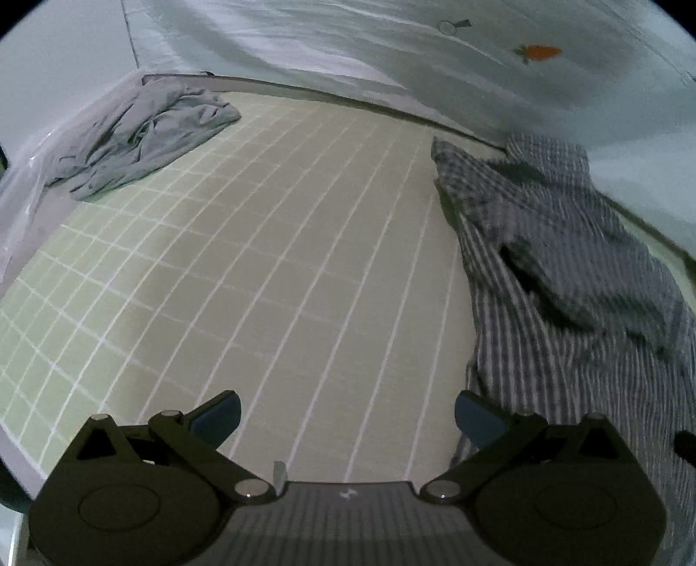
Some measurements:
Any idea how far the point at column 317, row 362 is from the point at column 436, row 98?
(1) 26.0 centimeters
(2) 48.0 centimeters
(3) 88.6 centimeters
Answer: 2
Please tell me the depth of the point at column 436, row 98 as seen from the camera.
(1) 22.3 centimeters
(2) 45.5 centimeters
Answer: 2
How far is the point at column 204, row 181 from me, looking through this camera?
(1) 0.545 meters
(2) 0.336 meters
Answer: 2
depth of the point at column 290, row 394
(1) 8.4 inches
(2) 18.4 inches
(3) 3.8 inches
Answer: 1
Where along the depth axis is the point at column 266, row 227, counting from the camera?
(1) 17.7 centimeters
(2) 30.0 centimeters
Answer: 2
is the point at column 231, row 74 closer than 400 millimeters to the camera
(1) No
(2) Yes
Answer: 1
